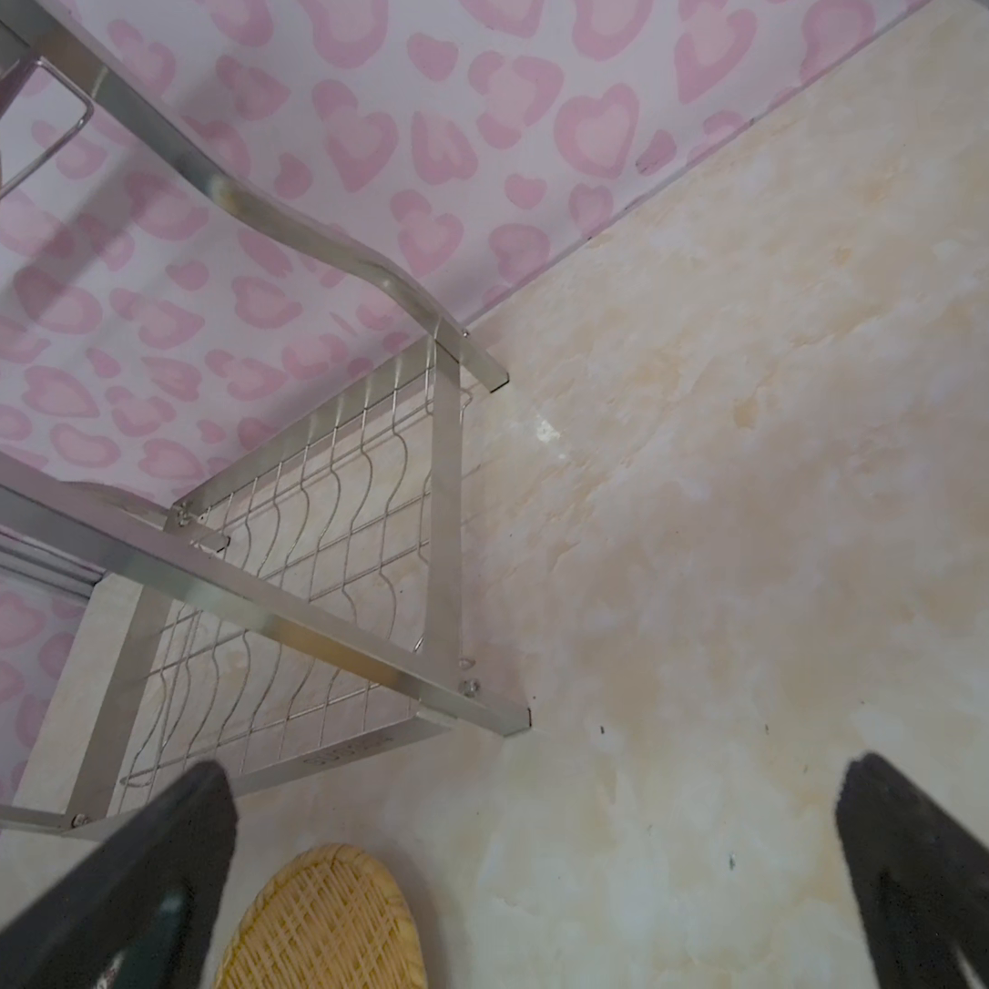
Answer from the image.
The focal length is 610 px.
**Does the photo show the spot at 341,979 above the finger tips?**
No.

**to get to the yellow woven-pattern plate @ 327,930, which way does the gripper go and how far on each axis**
Left: 11.8 cm, down: 30.1 cm and forward: 13.4 cm.

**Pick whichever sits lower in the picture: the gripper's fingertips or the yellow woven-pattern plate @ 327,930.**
The yellow woven-pattern plate @ 327,930.

